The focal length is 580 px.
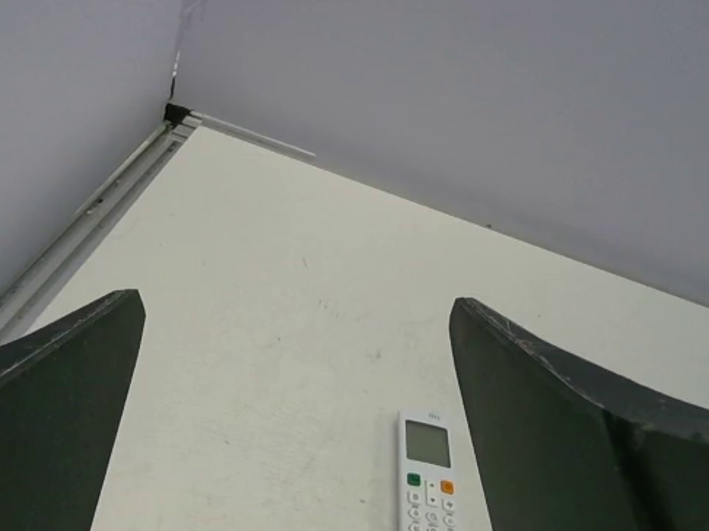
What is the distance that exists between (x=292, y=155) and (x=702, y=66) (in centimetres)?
49.4

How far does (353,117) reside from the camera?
75.1 centimetres

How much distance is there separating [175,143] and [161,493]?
0.459 meters

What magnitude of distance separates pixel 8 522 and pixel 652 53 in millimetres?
725

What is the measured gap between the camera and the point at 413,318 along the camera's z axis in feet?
1.964

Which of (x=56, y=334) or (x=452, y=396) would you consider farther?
(x=452, y=396)

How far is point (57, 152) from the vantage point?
1.703 feet

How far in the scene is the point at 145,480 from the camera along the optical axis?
0.393 m

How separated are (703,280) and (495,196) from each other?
316 mm

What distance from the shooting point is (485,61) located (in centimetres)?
67.5

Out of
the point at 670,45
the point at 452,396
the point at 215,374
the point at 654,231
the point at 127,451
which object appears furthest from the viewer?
the point at 654,231

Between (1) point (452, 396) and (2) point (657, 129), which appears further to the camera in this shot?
(2) point (657, 129)

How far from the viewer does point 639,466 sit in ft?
0.220

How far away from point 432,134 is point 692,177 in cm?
32.2

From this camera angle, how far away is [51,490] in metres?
0.100

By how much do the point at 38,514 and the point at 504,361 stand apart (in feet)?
0.286

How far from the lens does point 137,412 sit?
426 mm

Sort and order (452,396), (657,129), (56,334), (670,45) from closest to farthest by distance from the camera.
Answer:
(56,334), (452,396), (670,45), (657,129)

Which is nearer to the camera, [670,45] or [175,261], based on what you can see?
[175,261]

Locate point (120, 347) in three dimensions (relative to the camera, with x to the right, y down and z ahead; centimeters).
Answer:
(-5.5, 1.9, 13.2)

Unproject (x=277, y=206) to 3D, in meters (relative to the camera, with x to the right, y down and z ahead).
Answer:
(-0.090, -0.069, 0.666)

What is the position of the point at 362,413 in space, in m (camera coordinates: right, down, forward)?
(0.006, 0.125, 0.493)

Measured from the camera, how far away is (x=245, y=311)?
1.748 feet
